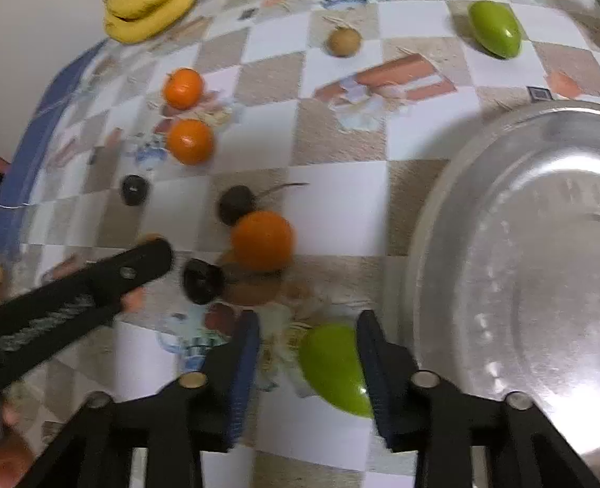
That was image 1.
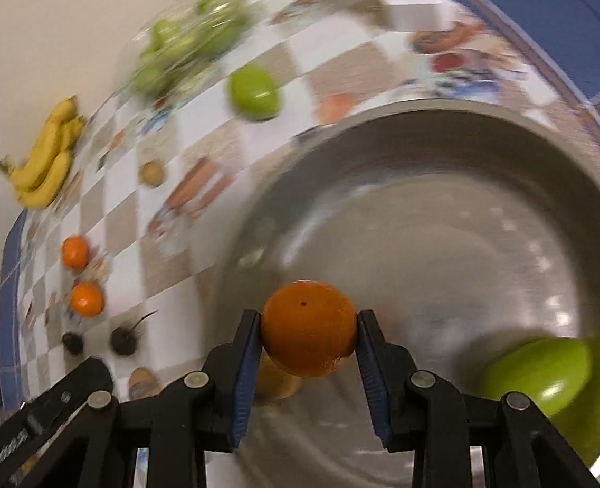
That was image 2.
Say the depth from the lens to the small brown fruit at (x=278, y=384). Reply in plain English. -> Its depth is about 0.165m.
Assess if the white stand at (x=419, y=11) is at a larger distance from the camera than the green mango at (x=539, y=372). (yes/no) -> Yes
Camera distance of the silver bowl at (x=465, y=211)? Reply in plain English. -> I'd say 0.159m.
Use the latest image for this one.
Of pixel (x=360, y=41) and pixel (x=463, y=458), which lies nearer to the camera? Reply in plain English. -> Pixel (x=463, y=458) sits closer.
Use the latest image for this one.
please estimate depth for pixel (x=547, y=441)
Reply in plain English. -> Roughly 0.046m.
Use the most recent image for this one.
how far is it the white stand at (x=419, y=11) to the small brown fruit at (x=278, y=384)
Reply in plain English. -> Close to 0.269m.
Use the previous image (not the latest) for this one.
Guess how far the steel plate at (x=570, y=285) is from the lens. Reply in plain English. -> About 0.133m.
